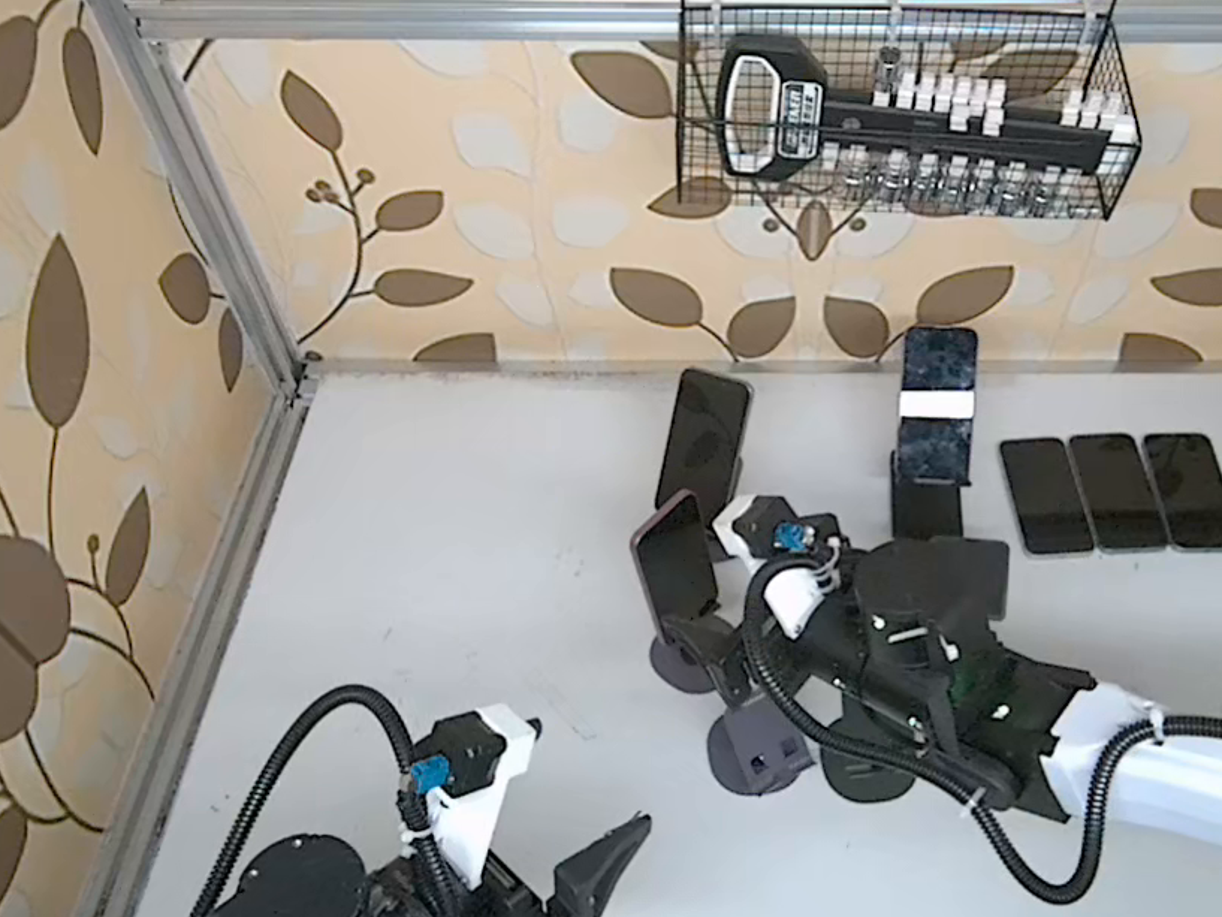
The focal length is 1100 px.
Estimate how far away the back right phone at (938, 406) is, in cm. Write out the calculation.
True size: about 15.4 cm
Edge pixels: (933, 487), (944, 324)
Size in the image = sqrt((944 - 933)^2 + (487 - 324)^2) = 163 px
Distance = focal length * true size / size in the image = 1100 * 15.4 / 163 = 103.9 cm
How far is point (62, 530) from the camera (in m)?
0.88
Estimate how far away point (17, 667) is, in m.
0.84
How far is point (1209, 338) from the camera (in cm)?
123.6
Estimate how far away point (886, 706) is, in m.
0.67
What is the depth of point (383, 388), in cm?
122.4
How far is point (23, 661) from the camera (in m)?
0.84
